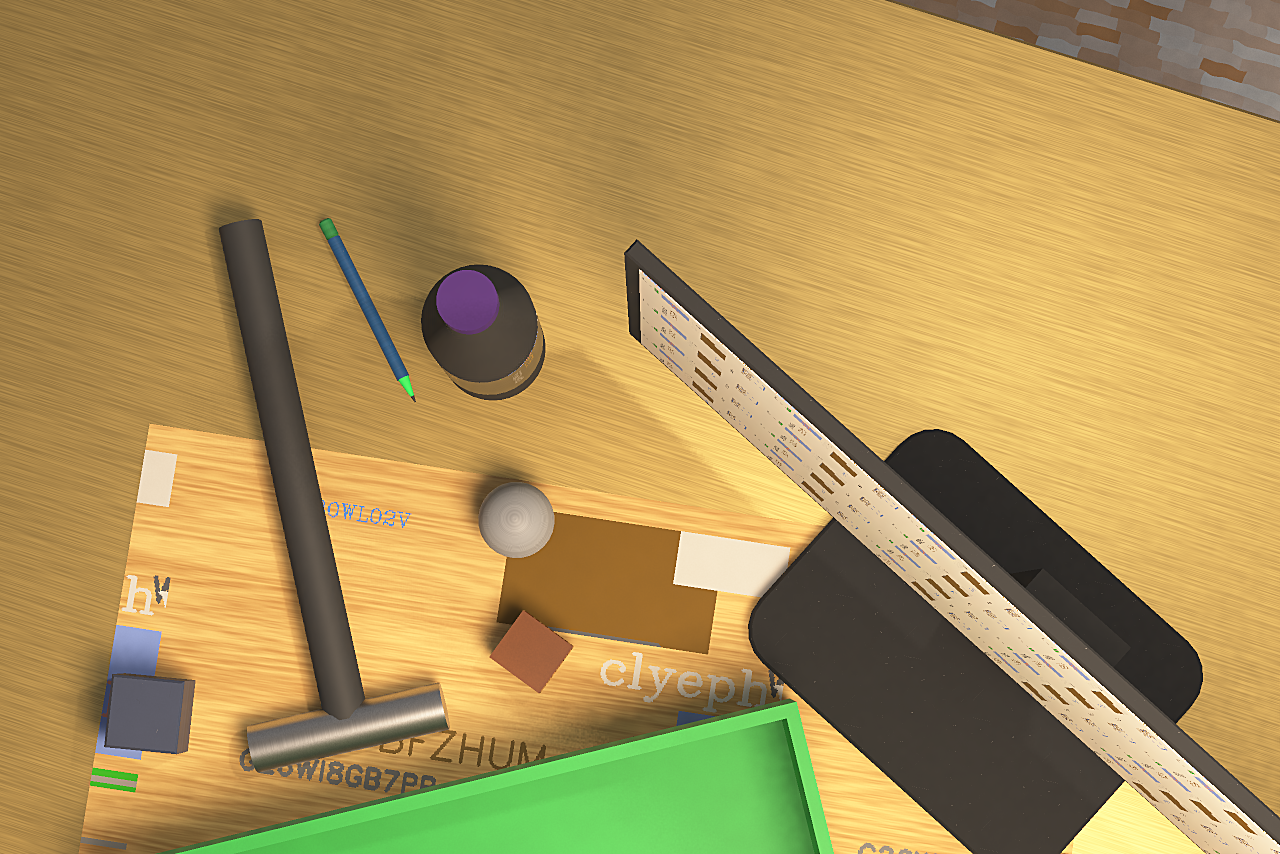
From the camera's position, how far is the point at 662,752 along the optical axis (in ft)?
5.169

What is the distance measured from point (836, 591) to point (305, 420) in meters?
0.317

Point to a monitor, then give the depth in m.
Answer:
(917, 658), 1.572 m

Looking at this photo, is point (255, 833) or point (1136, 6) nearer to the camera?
point (255, 833)

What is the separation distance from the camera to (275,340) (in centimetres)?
157.3

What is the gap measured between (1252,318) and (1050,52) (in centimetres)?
19.1

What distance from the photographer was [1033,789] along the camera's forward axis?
5.139ft

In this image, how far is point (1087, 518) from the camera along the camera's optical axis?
1.588 m

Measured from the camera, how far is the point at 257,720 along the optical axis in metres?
1.581

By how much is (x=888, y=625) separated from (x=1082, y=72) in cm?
33.7

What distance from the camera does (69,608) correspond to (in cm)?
158.6

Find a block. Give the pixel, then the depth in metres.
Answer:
[531,651], 1.555 metres

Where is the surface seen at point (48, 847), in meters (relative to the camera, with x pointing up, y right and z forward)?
(-0.237, -0.334, 1.576)

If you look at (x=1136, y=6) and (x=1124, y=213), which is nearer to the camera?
(x=1124, y=213)

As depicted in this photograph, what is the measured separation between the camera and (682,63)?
1.608m

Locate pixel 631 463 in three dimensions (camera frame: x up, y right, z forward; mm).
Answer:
(-21, -5, 1591)

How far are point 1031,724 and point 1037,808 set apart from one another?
47 mm

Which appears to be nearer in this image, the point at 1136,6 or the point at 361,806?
the point at 361,806

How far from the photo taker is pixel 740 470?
5.219 feet
